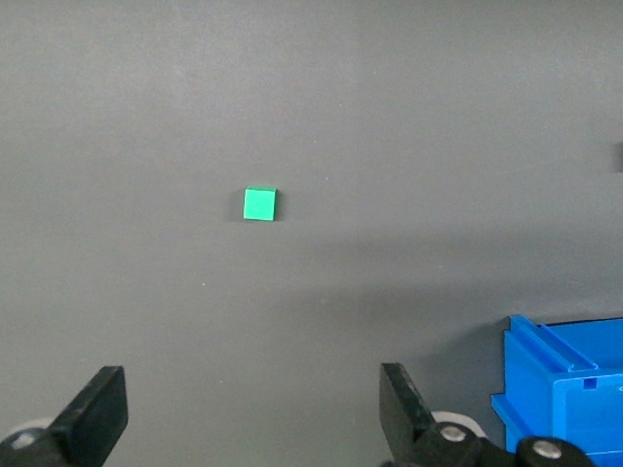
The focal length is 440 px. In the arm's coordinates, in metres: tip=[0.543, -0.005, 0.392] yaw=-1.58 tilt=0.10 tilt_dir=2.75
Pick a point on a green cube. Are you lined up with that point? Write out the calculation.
Green cube: at (259, 201)
Where the gripper would land: (285, 220)
Offset right in the picture ≈ -0.031 m
Offset up in the picture ≈ 0.027 m
Picture right, in the arm's axes = (cos(yaw), sin(yaw)) = (cos(-1.58), sin(-1.58)) = (-0.009, -1.000)
Picture up, in the arm's axes = (-sin(yaw), cos(yaw)) = (1.000, -0.009)
Move = offset right * picture right + offset up * picture up = -0.031 * (-0.009, -1.000) + 0.027 * (1.000, -0.009) = (0.027, 0.031) m
Target = tip + move = (0.543, -0.005) + (0.027, 0.031) = (0.570, 0.026) m
Length of the move = sqrt(0.027^2 + 0.031^2) = 0.041 m
Lined up (within 0.02 m)? 0.041 >= 0.02, so no
